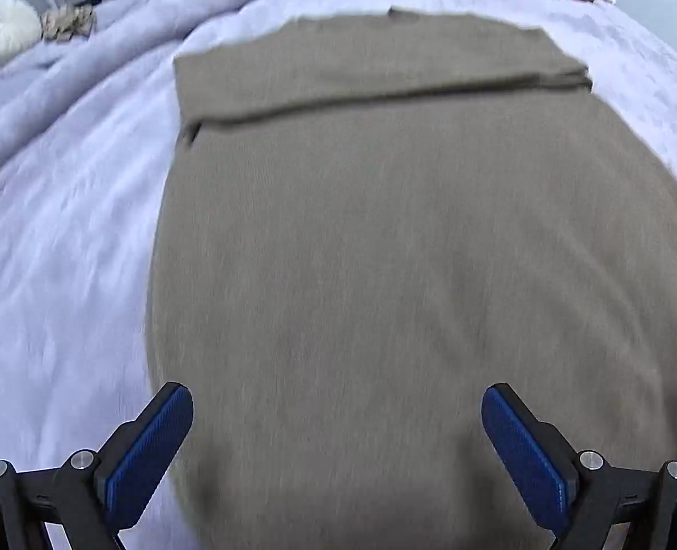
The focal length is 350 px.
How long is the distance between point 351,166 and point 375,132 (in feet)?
0.14

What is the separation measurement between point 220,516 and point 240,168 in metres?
0.21

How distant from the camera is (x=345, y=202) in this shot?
199 millimetres

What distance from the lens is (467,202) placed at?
0.19 m

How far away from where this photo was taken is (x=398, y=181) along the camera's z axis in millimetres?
206

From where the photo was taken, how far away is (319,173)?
0.707ft

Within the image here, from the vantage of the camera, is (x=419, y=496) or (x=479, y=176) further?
(x=479, y=176)

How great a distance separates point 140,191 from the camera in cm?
23.2

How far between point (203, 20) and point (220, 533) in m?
0.66

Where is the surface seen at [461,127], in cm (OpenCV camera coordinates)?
(9.3, -11.1, 23.6)

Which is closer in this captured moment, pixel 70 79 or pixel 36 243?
pixel 36 243

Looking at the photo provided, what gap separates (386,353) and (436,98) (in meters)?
0.22

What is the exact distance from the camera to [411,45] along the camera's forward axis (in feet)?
1.05

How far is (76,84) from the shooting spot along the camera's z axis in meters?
0.32

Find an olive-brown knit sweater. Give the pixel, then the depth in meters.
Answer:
[418,249], 0.176 meters

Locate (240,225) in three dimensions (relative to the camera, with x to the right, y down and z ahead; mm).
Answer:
(-57, -29, 197)

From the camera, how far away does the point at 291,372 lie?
0.15 meters

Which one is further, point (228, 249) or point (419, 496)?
point (228, 249)

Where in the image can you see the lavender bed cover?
(27, 261)
